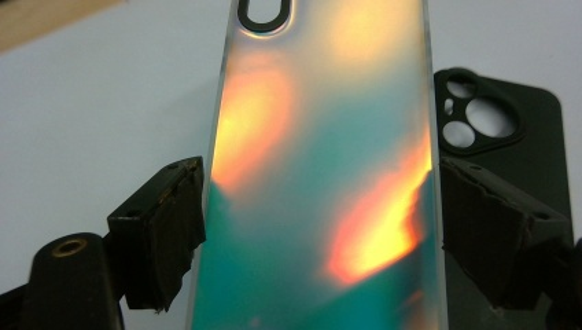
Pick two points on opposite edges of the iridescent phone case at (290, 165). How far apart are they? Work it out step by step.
True span ≈ 6.4 cm
Opposite edges: (212, 165), (431, 165)
Span in pixels = 431 - 212 = 219 px
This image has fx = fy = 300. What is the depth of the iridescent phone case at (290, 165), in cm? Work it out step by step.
Distance = focal length * true span / span in pixels = 300 * 6.4 / 219 = 8.8 cm
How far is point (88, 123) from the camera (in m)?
0.197
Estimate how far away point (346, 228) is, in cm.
8.1
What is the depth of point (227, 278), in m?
0.084
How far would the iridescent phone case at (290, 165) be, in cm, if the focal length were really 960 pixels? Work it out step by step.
Distance = focal length * true span / span in pixels = 960 * 6.4 / 219 = 28.1 cm
